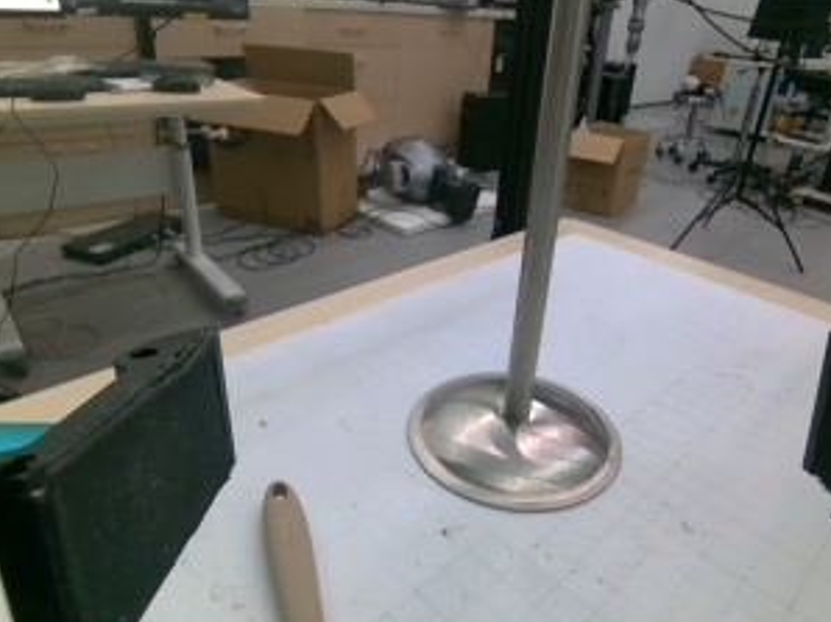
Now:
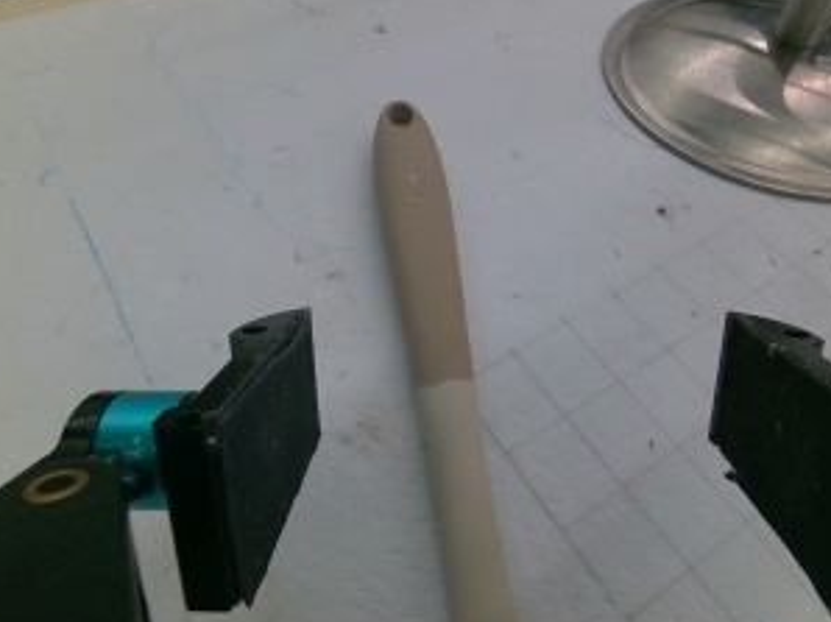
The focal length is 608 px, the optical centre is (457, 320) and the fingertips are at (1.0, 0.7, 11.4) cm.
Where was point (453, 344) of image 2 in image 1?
out of view
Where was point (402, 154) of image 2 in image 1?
[281, 520]
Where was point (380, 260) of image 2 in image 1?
[269, 591]
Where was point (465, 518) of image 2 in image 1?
out of view
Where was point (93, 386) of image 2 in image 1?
out of view
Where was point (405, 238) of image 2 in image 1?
[284, 575]
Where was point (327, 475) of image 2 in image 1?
out of view
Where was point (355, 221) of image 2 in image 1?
[251, 566]
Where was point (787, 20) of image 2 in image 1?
[508, 403]
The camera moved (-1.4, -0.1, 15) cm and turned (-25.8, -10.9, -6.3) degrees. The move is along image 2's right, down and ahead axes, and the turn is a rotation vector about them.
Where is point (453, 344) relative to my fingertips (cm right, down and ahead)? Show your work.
Match in image 1: out of view, so can't triangulate
Estimated depth: about 16.8 cm
Right of the camera = (x - centre x) * depth / focal length = (453 - 457) * 16.8 / 608 = -0.1 cm
Down from the camera = (y - centre y) * depth / focal length = (344 - 320) * 16.8 / 608 = 0.7 cm
From the fingertips = (right, down, depth) - fingertips = (-0.1, 0.7, 16.8) - (1.0, 0.7, 11.4) = (-1.1, 0.0, 5.4) cm
Between the fingers? no
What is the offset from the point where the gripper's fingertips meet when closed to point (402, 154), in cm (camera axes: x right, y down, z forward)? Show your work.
Match in image 1: (281, 520)
Lens distortion: small
With the camera's turn undone = (281, 520) rotated by (25.8, 10.9, 6.3) degrees = (402, 224)
Disparity in y = 224 - 154 = 70 px
Pixels from centre = 224 - 320 = -96 px
Depth = (focal length * move down - pixels from centre * move ahead) / disparity = (608 * (-0.1) - (-96) * 15) / 70 = (-60.8 - (-1440)) / 70 = 1379.2 / 70 = 19.7 cm
Right of the camera = (x - centre x) * depth / focal length = (402 - 457) * 19.7 / 608 = -1.8 cm
Down from the camera = (y - centre y) * depth / focal length = (154 - 320) * 19.7 / 608 = -5.4 cm
From the fingertips = (right, down, depth) - fingertips = (-1.8, -5.4, 19.7) - (1.0, 0.7, 11.4) = (-2.8, -6.1, 8.3) cm
Between the fingers? no
